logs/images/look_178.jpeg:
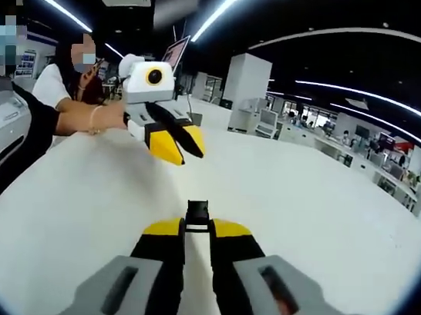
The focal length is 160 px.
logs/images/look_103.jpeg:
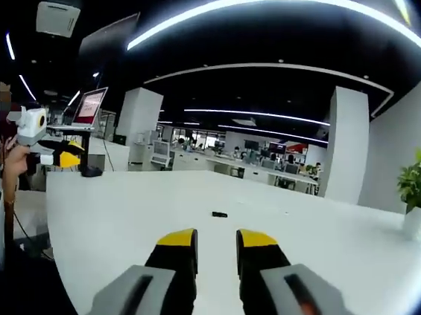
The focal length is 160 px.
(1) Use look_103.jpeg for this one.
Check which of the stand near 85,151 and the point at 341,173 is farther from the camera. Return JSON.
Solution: {"value": "point at 341,173"}
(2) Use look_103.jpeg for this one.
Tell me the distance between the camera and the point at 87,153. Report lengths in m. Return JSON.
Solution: {"value_m": 0.809}
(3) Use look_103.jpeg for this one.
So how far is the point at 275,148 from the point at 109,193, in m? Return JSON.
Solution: {"value_m": 4.989}
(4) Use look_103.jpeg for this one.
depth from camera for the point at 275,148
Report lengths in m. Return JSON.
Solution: {"value_m": 4.746}
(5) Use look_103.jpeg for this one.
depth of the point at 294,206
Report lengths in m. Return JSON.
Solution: {"value_m": 0.609}
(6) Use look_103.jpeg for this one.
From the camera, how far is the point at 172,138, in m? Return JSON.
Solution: {"value_m": 5.785}
